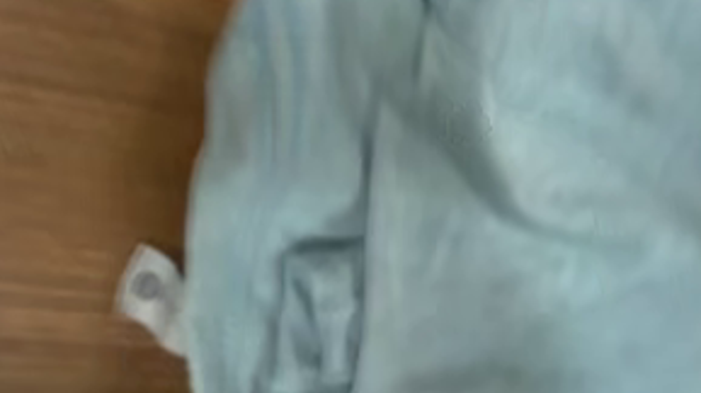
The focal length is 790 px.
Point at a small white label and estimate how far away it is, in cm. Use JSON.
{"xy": [149, 299], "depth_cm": 17.2}
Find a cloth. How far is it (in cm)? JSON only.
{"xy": [624, 270], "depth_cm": 22.1}
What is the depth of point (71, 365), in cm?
16.9
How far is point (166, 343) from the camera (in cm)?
17.6
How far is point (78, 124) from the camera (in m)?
0.16
